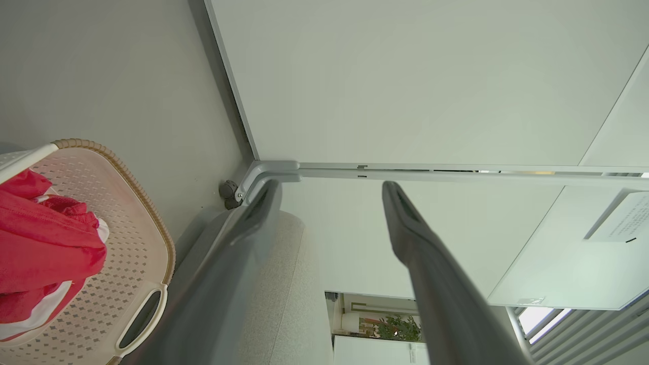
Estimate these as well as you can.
- which is nearer, the surface at (141,59) or the surface at (346,204)
- the surface at (141,59)
- How much distance separates the camera from the surface at (574,59)? Give it in cm. Roughly is fine. Don't use digits.
- sixty-one centimetres
- Tell me the distance from the viewpoint to the surface at (571,77). Give it in cm. Roughly is fine. Don't use digits.
- sixty-four centimetres
- In this image, which is closer: the surface at (357,350) or the surface at (57,75)?
- the surface at (57,75)
- Depth of the surface at (358,304) from the viewer? Give it in cm. Roughly is fine. Don't use digits.
- four hundred sixty-nine centimetres
